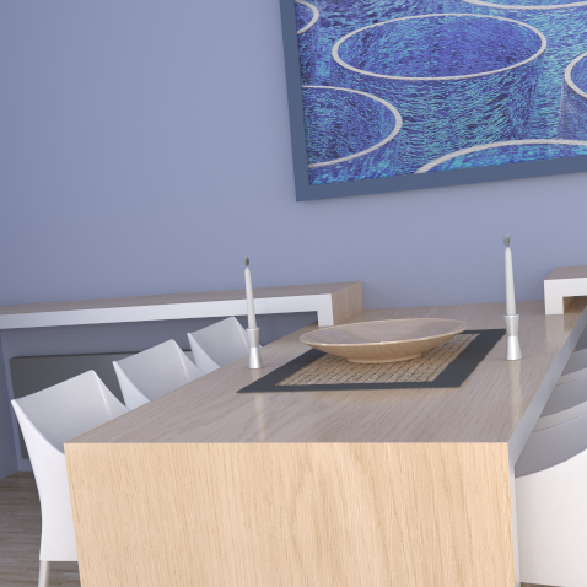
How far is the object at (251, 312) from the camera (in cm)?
333.8
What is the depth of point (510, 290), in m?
2.977
